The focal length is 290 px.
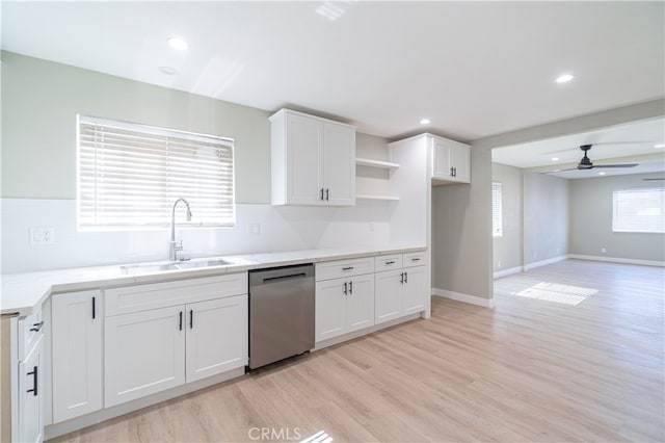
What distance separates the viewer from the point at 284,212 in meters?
3.29

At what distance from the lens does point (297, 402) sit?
2.09 meters

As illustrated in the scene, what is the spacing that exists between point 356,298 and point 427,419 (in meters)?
1.35

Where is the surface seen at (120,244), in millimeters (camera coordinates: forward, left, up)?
(2395, 1741, -192)

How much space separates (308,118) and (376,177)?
1515 mm

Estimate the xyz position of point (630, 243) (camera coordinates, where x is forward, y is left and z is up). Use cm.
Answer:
(807, -822, -62)

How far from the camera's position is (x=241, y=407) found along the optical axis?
6.69ft

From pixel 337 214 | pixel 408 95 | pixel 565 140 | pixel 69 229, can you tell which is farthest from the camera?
pixel 565 140

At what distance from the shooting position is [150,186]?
260cm

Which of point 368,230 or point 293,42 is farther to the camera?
point 368,230

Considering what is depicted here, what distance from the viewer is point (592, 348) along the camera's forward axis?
2934 millimetres

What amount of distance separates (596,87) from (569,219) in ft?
27.3

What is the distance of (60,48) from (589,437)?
167 inches

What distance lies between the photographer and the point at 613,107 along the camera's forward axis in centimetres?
314

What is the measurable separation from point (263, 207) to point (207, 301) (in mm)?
1216

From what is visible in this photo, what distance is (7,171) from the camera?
2.03 metres

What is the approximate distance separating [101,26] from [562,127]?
15.0 feet

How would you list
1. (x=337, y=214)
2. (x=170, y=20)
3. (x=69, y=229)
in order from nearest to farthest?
(x=170, y=20), (x=69, y=229), (x=337, y=214)

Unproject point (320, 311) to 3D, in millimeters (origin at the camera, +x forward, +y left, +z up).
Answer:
(2844, 116, -875)

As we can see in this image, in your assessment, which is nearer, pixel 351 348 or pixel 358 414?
pixel 358 414

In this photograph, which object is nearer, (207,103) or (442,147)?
(207,103)

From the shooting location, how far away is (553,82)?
2.56m

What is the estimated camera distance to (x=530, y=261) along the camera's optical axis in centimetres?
731
